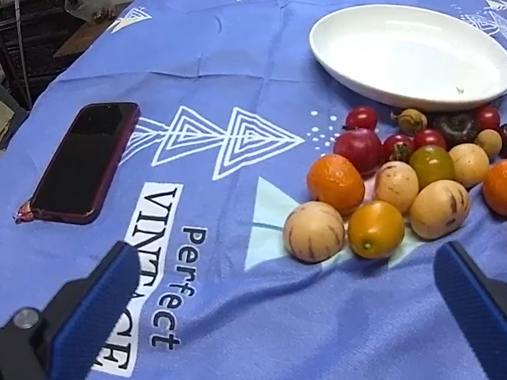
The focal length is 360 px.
Of right or left, which half of the picture lacks the part of the empty white plate at <412, 56>?

left

Should the camera pan right to bring the yellow-orange tomato at <375, 229> to the centre of the shot?

yes

